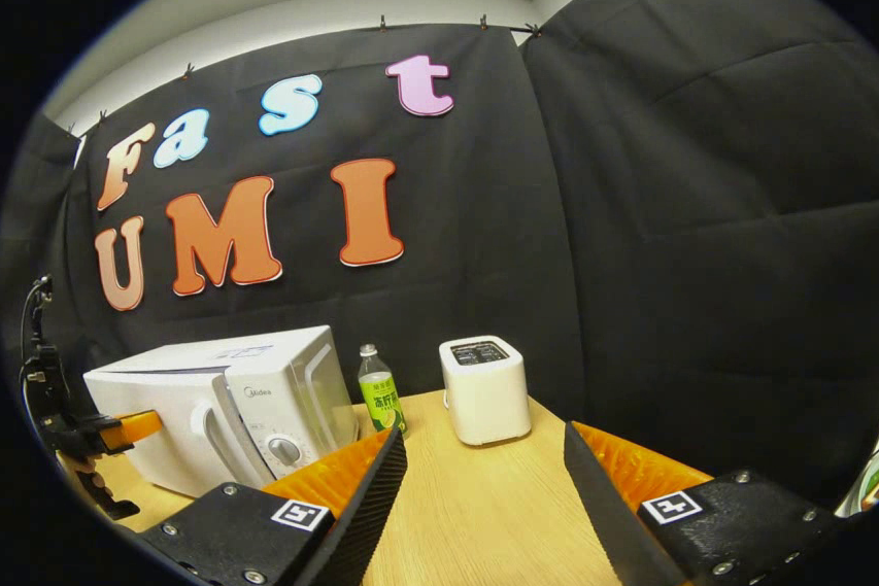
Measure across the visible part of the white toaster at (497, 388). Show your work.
Actual span ≈ 12.8 cm
Edge pixels: (445, 395), (526, 385)
Apparent span = √((526 - 445)² + (395 - 385)²) = 82 px
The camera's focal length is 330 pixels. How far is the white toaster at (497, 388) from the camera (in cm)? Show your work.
Depth = focal length · actual span / apparent span = 330 · 12.8 / 82 = 51.5 cm
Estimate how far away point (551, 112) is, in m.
1.00
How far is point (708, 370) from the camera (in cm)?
59.9
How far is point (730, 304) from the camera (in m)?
0.55
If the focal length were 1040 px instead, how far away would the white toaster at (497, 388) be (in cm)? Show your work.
Depth = focal length · actual span / apparent span = 1040 · 12.8 / 82 = 162.3 cm
